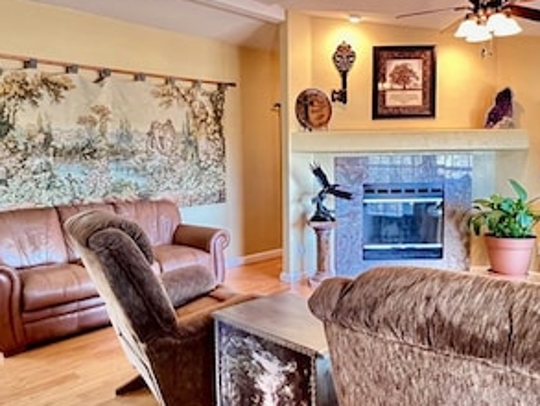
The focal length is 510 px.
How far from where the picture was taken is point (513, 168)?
5.40m

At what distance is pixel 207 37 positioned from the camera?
5623 mm

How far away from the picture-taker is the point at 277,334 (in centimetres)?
185

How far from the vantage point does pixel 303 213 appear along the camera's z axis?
5.46 meters

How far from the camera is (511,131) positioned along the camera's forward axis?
514 centimetres

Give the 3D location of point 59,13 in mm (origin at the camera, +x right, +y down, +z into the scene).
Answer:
(-1846, -1660, 4407)

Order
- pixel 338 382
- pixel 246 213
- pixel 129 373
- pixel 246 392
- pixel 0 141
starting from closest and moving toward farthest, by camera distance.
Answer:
pixel 338 382 < pixel 246 392 < pixel 129 373 < pixel 0 141 < pixel 246 213

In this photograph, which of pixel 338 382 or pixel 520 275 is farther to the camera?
pixel 520 275

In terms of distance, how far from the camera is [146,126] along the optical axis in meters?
5.09

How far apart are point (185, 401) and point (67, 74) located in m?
3.27

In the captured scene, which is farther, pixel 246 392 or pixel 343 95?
pixel 343 95

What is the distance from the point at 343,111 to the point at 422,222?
1492 mm

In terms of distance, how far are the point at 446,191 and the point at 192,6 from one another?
3238 millimetres

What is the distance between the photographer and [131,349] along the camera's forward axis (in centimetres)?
235

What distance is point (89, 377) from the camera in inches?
121

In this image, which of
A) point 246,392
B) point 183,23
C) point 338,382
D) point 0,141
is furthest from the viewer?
point 183,23

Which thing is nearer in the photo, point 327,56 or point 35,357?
point 35,357

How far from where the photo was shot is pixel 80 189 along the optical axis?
15.2ft

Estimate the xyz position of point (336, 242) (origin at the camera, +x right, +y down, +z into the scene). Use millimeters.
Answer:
(713, 424, 5530)

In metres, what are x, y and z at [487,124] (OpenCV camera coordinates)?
(2.27, -0.82, 5.35)

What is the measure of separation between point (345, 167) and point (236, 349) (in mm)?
3680

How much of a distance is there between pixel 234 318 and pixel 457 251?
4110mm

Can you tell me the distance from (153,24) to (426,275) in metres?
4.68
